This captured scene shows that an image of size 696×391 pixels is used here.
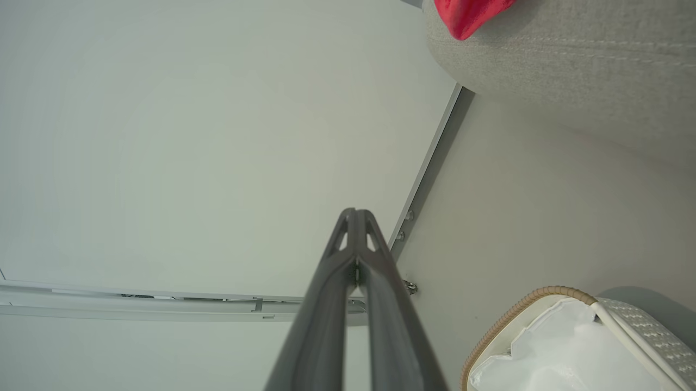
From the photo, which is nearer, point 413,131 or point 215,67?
point 215,67

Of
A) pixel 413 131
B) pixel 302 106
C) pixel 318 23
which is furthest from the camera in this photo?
pixel 413 131

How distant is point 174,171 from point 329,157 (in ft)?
1.29

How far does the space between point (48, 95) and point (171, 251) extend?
46.8 cm

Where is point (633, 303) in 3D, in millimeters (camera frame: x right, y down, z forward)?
(399, 153, 351)

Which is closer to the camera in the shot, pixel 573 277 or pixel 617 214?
pixel 617 214

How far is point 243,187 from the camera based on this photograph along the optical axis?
0.73 m

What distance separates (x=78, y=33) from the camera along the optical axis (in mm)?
488

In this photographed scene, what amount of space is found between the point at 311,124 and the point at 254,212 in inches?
12.06

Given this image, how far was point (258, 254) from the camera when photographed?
0.86m

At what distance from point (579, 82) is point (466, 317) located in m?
0.61

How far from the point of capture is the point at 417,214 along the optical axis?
92.6cm

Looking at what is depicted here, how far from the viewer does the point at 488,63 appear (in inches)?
10.43

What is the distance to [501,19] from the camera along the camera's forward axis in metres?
0.22

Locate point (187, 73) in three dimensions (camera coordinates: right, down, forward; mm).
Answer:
(-342, -260, 567)

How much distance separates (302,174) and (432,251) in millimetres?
452

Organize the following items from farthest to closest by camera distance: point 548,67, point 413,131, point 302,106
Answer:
point 413,131 > point 302,106 > point 548,67

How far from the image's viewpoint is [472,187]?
69.0 cm

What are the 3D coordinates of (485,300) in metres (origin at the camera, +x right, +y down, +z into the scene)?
(0.314, 0.241, 0.600)

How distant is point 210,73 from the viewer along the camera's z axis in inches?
22.69

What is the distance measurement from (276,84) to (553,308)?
2.155 ft

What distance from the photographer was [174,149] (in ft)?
2.09

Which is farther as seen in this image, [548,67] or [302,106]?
[302,106]
